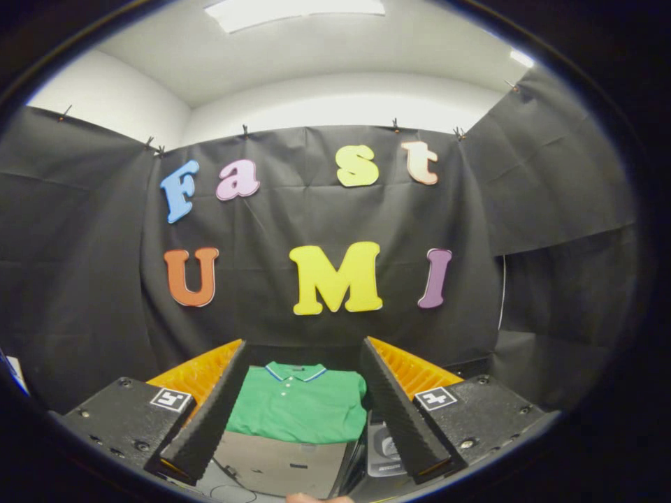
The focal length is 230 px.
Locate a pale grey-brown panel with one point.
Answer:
(280, 465)

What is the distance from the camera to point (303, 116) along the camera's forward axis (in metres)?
1.115

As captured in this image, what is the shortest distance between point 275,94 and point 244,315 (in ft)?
5.338

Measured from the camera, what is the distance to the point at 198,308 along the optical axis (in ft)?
2.682

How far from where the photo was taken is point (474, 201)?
929 mm

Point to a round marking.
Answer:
(385, 446)

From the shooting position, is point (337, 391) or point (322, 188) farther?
point (322, 188)

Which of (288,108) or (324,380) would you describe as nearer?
(324,380)

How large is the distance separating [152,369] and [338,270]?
105.3 centimetres

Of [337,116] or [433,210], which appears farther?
[337,116]

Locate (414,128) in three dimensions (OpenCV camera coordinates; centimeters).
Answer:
(46.1, -77.2, 101.1)

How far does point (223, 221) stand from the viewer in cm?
85.6

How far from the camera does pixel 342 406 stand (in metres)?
0.372

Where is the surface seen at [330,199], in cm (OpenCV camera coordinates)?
(-1.8, -24.3, 89.8)

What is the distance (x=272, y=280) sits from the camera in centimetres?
83.8

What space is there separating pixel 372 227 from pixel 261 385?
74.2 cm

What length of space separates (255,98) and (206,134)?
0.476 m

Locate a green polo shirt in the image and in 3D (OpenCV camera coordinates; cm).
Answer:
(298, 408), at (-6.5, 37.9, 35.6)

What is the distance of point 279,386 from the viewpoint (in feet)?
1.434

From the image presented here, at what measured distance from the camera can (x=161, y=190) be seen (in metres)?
0.864
